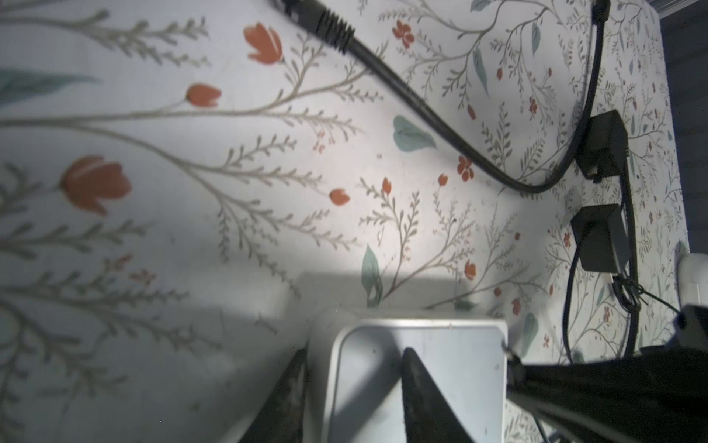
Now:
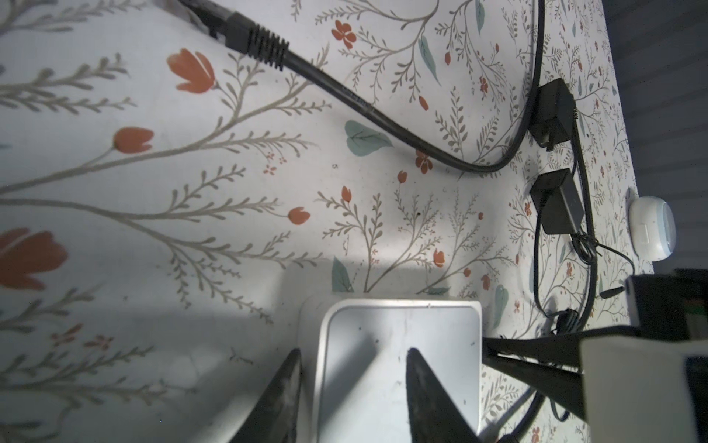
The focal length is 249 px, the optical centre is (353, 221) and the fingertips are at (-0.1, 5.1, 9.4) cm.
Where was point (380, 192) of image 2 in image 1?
[419, 190]
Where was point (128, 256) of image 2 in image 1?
[182, 201]
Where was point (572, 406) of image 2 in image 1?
out of view
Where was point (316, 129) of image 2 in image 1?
[366, 118]
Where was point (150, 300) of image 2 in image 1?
[194, 247]
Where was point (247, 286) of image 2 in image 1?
[283, 255]
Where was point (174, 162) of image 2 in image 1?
[235, 123]
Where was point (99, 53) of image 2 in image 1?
[188, 14]
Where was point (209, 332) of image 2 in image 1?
[241, 292]
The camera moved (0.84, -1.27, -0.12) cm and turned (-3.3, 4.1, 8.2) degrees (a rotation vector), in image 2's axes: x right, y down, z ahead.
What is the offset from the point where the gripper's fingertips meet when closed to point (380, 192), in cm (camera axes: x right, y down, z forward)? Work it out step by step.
In image 1: (419, 190)
Lens distortion: small
With the camera's turn undone = (419, 190) rotated by (3.3, -4.1, -8.2) degrees = (395, 168)
Shift in y = 168 - 192 = -24 px
Pixels from centre = 168 - 221 = -53 px
Depth = (focal length * move down - pixels from centre * move ahead) / shift = (249 * (-1.27) - (-53) * (-0.12)) / (-24) = (-316.23 - 6.36) / (-24) = -322.59 / (-24) = 13.4 cm
Right of the camera = (x - centre x) * depth / focal length = (380 - 353) * 13.4 / 249 = 1.5 cm
Down from the camera = (y - centre y) * depth / focal length = (192 - 221) * 13.4 / 249 = -1.6 cm
Offset = (right, down, depth) - fingertips = (1.5, -1.6, 13.4) - (-0.1, 5.1, 9.4) = (1.6, -6.7, 4.0) cm
Would closing now pinch that exact spot? no
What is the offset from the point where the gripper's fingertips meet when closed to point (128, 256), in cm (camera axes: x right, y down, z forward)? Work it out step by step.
In image 1: (182, 201)
Lens distortion: small, but non-square pixels can throw off triangulation
Depth by eye ≈ 8.0 cm
Right of the camera = (x - centre x) * depth / focal length = (128 - 353) * 8.0 / 249 = -7.2 cm
Down from the camera = (y - centre y) * depth / focal length = (256 - 221) * 8.0 / 249 = 1.1 cm
Offset = (right, down, depth) - fingertips = (-7.2, 1.1, 8.0) - (-0.1, 5.1, 9.4) = (-7.1, -4.0, -1.4) cm
Would closing now pinch that exact spot? no
